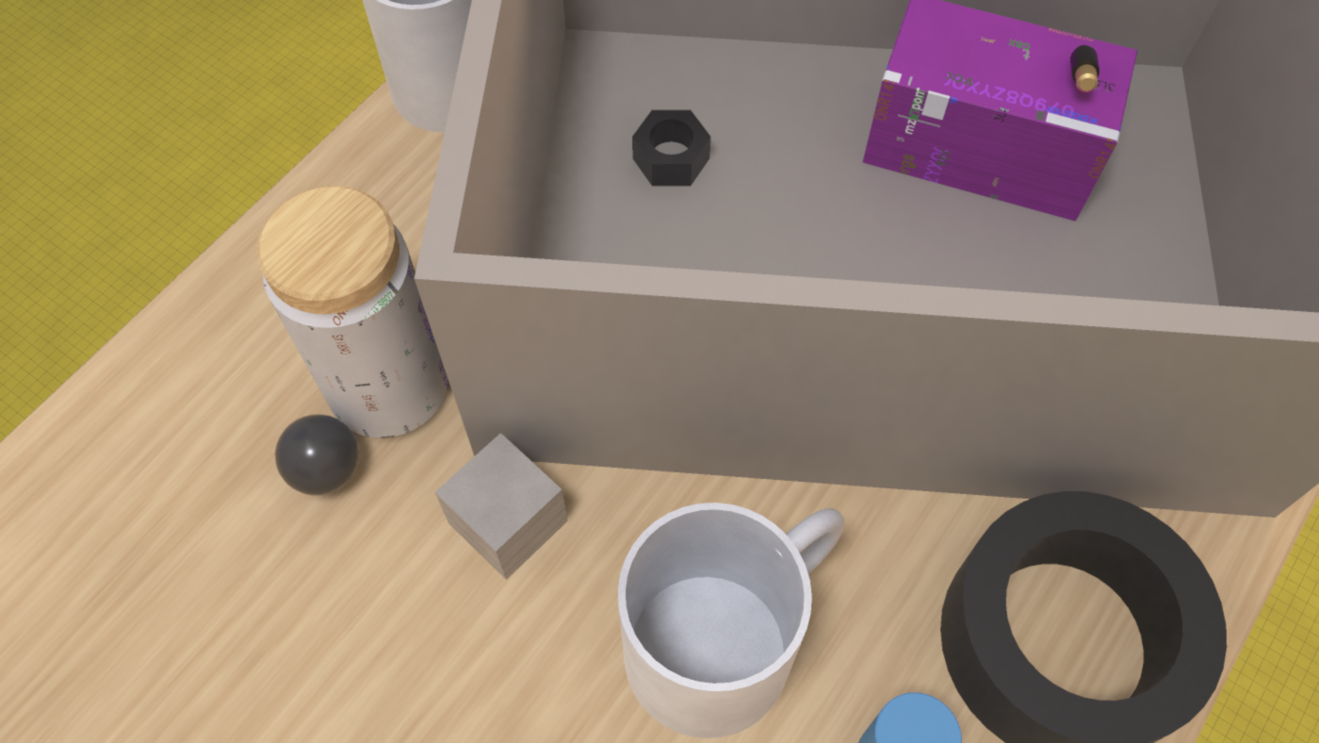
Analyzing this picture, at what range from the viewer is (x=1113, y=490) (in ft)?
1.913

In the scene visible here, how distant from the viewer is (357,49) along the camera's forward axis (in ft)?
6.426

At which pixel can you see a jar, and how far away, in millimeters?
(353, 308), 509 millimeters

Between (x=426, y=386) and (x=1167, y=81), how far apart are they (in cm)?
47.5

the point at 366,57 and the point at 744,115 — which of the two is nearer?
the point at 744,115

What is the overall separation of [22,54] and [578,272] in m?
1.860

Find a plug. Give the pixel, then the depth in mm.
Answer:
(1084, 68), 607 mm

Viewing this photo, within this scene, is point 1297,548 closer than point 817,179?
No

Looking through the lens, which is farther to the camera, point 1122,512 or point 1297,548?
point 1297,548

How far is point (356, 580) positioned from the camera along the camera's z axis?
0.581 m

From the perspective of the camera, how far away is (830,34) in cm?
72.6

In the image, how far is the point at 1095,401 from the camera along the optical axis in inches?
19.81

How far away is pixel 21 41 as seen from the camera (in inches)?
77.44

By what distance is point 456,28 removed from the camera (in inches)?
25.20

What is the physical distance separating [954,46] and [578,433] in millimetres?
289

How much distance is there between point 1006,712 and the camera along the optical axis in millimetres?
518

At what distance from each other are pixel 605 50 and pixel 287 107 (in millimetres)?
1314

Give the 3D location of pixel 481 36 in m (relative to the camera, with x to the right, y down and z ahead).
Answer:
(-0.076, -0.144, 0.517)

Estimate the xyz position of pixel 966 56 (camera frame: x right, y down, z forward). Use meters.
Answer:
(0.162, -0.167, 0.638)
